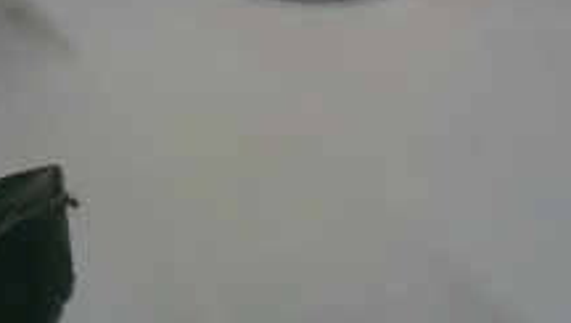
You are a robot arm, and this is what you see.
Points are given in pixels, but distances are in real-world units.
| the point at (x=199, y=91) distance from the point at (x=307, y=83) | 5.7 cm |
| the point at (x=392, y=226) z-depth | 22.0 cm |
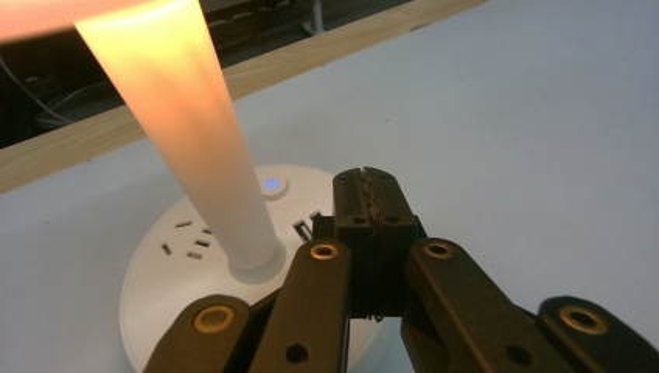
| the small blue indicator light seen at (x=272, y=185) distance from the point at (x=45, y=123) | 167.6 cm |
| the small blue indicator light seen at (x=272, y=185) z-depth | 16.8 cm |
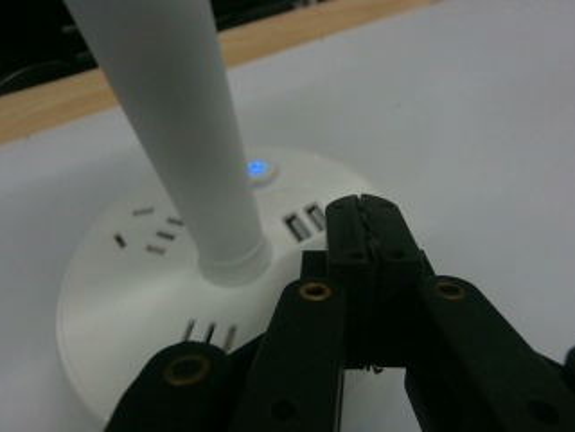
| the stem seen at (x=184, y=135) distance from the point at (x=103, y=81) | 25.5 cm |
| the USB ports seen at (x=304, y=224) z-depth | 13.9 cm |
